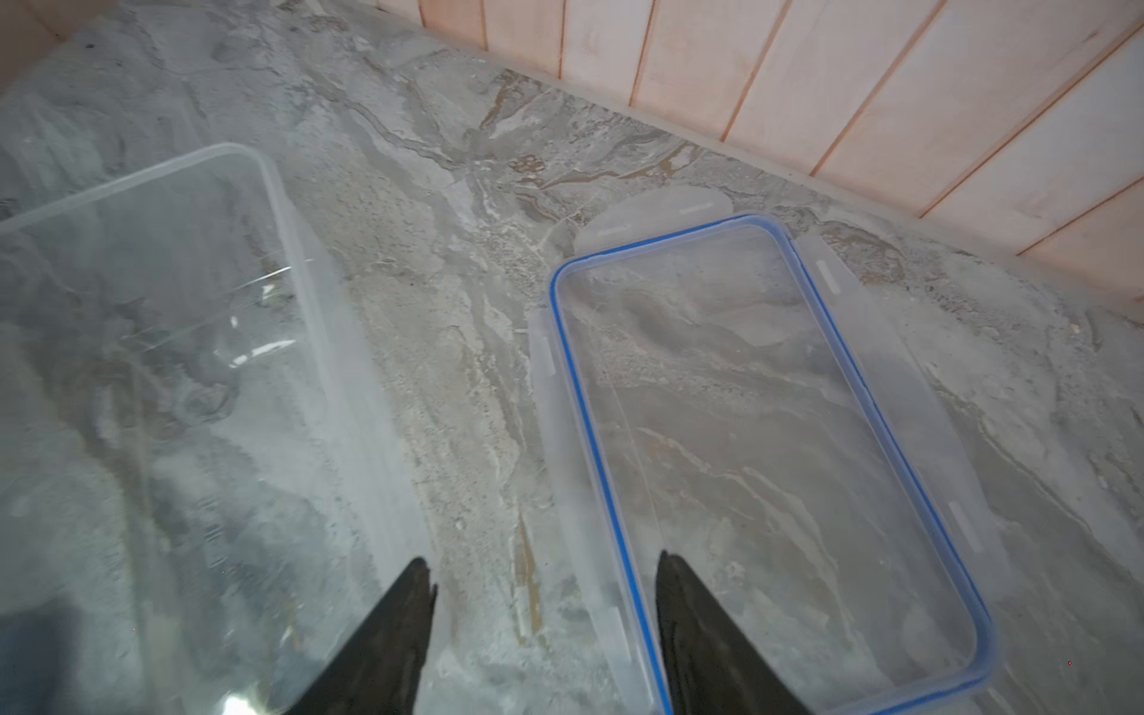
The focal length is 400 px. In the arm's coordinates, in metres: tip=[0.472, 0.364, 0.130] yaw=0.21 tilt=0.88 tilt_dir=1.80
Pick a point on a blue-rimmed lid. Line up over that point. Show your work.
Blue-rimmed lid: at (774, 432)
Where the gripper would land: (555, 560)
Error right in the image ≈ 0.118 m
Error up in the image ≈ 0.060 m
Image right, in the arm's axes = (cos(yaw), sin(yaw)) = (cos(0.21), sin(0.21)) = (0.978, 0.208)
Image up, in the arm's axes = (-sin(yaw), cos(yaw)) = (-0.208, 0.978)
Move = error right × image right + error up × image up = 0.118 × (0.978, 0.208) + 0.060 × (-0.208, 0.978) = (0.103, 0.083) m
Target = tip + move = (0.472, 0.364) + (0.103, 0.083) = (0.575, 0.447) m
Distance to move = √(0.103² + 0.083²) = 0.132 m
Lined up before moving (within 0.02 m)? 0.132 ≥ 0.02, so no
